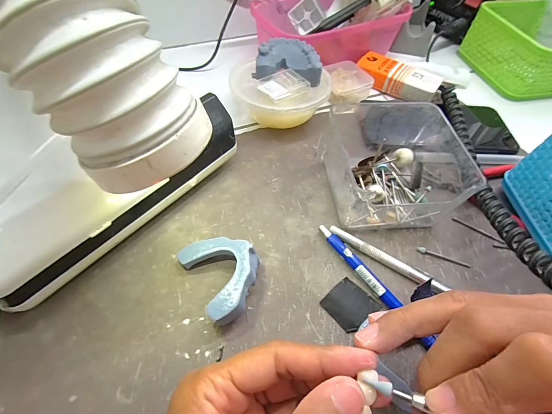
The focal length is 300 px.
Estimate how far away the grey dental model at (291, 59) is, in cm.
30.6
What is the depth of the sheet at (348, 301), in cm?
21.4
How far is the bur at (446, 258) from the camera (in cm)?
24.0
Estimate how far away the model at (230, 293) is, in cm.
21.2
